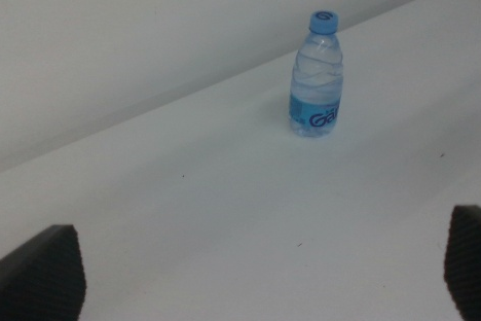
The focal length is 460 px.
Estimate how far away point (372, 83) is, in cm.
69.8
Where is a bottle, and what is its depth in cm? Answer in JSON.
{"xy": [317, 84], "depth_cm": 56.4}
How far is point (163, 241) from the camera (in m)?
0.508
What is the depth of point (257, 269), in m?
0.481
